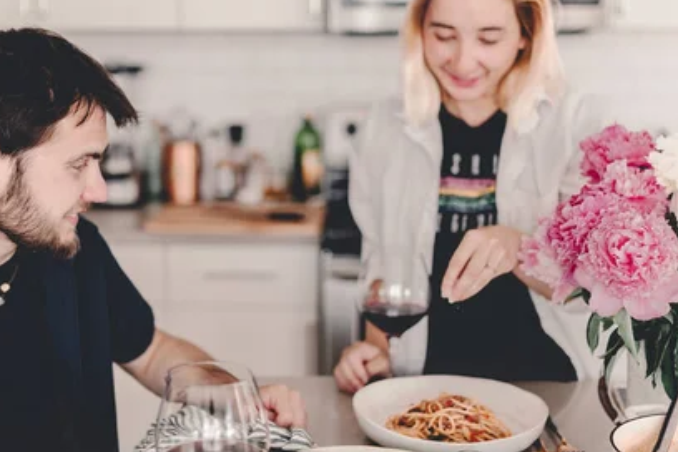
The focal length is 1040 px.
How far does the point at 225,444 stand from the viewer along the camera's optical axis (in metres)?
1.09

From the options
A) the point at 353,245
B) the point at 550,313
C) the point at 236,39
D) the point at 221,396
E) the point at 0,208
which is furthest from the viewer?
the point at 236,39

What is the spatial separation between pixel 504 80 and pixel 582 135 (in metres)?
0.22

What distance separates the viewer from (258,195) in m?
3.58

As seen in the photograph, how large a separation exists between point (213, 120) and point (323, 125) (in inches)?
16.0

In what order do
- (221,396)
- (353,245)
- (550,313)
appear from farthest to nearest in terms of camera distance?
1. (353,245)
2. (550,313)
3. (221,396)

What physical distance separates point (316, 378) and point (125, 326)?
34cm

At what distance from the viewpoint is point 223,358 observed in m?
3.21

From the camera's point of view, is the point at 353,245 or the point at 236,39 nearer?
the point at 353,245

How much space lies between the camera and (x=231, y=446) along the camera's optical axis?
1.09m

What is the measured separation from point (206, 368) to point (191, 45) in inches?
106

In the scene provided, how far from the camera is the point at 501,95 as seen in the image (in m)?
2.26

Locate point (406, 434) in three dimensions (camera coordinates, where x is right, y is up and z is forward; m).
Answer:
(0.09, -0.29, 1.46)

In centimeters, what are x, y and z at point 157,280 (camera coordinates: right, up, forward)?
(-57, -17, 325)

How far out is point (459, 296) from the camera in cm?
166

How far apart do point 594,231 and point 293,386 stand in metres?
0.75

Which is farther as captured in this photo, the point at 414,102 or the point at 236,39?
the point at 236,39

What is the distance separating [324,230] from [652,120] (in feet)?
4.18

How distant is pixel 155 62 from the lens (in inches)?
148

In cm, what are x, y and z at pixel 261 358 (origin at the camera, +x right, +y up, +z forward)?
(-24, -42, 327)

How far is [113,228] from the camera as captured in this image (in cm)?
327

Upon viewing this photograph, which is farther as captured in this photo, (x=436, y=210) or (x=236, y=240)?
(x=236, y=240)

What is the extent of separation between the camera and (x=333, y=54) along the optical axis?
12.2ft
